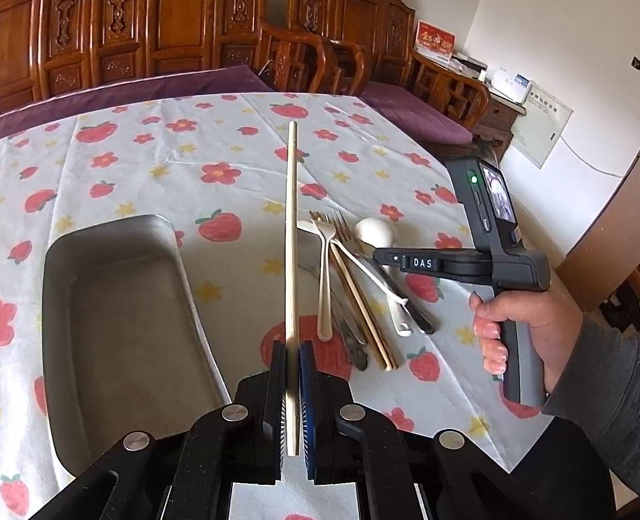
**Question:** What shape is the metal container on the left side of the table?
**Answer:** It is a rectangle with rounded corners.

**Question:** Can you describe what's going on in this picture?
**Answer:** A black gripper holds a pale wooden chopstick upright over a table covered with a strawberry-and-flower patterned cloth. On the table are a grey metal tray and a pile of cutlery and chopsticks, while a person's hand on the right grips a dark handheld device. Carved wooden seating with purple cushions stands in the background.

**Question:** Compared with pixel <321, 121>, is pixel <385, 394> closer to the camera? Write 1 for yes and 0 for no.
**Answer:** 1

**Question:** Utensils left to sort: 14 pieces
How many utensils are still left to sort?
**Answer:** There are 14 pieces left to sort.

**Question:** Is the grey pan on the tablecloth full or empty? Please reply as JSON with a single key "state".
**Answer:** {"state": "empty"}

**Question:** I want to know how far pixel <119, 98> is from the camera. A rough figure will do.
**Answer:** I'd estimate 77 cm.

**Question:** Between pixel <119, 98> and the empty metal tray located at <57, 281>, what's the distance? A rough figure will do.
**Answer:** Somewhere around 88 cm.

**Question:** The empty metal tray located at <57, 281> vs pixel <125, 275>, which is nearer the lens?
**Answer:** I'd say the empty metal tray located at <57, 281>.

